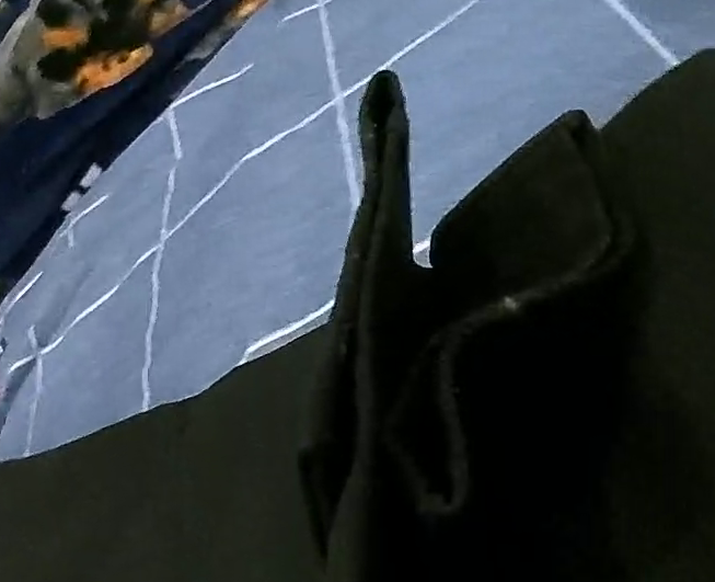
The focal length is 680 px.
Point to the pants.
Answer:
(466,334)

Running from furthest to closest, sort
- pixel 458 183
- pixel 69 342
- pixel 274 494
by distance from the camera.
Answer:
1. pixel 69 342
2. pixel 458 183
3. pixel 274 494

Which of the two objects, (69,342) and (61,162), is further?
(61,162)

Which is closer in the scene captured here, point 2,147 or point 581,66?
point 581,66

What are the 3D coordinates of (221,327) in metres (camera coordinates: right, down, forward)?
(-0.054, 0.014, 0.264)

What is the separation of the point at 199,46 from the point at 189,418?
1.035ft

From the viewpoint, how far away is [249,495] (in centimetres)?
19.5

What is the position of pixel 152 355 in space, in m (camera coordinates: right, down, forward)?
(-0.092, 0.027, 0.293)

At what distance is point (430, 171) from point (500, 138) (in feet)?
0.09

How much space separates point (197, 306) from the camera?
0.28 m

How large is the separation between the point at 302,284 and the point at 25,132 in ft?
1.13

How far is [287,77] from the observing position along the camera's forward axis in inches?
13.92

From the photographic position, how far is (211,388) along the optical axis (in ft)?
0.79

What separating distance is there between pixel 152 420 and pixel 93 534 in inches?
2.01

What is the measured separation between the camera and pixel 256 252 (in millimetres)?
276

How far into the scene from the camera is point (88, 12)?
43.4cm

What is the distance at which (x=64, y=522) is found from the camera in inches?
9.93

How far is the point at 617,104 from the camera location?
0.19 m
